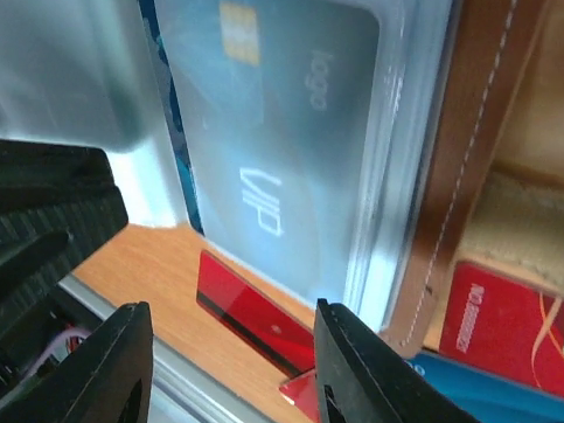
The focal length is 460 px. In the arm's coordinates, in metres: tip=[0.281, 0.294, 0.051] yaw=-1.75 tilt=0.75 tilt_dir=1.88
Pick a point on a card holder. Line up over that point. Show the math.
Card holder: at (341, 199)
Where the gripper would land: (308, 239)
Offset right in the picture ≈ 0.006 m
Offset up in the picture ≈ 0.018 m
Picture right, in the arm's axes = (cos(yaw), sin(yaw)) = (cos(-1.75), sin(-1.75)) = (-0.178, -0.984)
Picture up, in the arm's axes = (-sin(yaw), cos(yaw)) = (0.984, -0.178)
Move = offset right × picture right + offset up × picture up = 0.006 × (-0.178, -0.984) + 0.018 × (0.984, -0.178) = (0.017, -0.009) m
New position = tip + move = (0.281, 0.294) + (0.017, -0.009) = (0.298, 0.285) m
Distance to move = √(0.017² + (-0.009)²) = 0.019 m
Lined up before the move (within 0.02 m)? 0.019 < 0.02, so yes
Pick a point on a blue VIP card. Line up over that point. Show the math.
Blue VIP card: at (271, 64)
Where the gripper would land: (308, 239)
Offset right in the picture ≈ -0.013 m
Offset up in the picture ≈ 0.044 m
Picture right, in the arm's axes = (cos(yaw), sin(yaw)) = (cos(-1.75), sin(-1.75)) = (-0.178, -0.984)
Picture up, in the arm's axes = (-sin(yaw), cos(yaw)) = (0.984, -0.178)
Move = offset right × picture right + offset up × picture up = -0.013 × (-0.178, -0.984) + 0.044 × (0.984, -0.178) = (0.046, 0.005) m
New position = tip + move = (0.281, 0.294) + (0.046, 0.005) = (0.327, 0.299) m
Distance to move = √(0.046² + 0.005²) = 0.046 m
Lined up before the move (within 0.02 m)? 0.046 ≥ 0.02, so no
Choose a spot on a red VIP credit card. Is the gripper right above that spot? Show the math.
Red VIP credit card: at (507, 327)
Where the gripper would land: (308, 239)
Offset right in the picture ≈ 0.046 m
Offset up in the picture ≈ -0.007 m
Picture right, in the arm's axes = (cos(yaw), sin(yaw)) = (cos(-1.75), sin(-1.75)) = (-0.178, -0.984)
Picture up, in the arm's axes = (-sin(yaw), cos(yaw)) = (0.984, -0.178)
Move = offset right × picture right + offset up × picture up = 0.046 × (-0.178, -0.984) + (-0.007) × (0.984, -0.178) = (-0.015, -0.044) m
New position = tip + move = (0.281, 0.294) + (-0.015, -0.044) = (0.266, 0.250) m
Distance to move = √((-0.015)² + (-0.044)²) = 0.046 m
Lined up (within 0.02 m)? 0.046 ≥ 0.02, so no
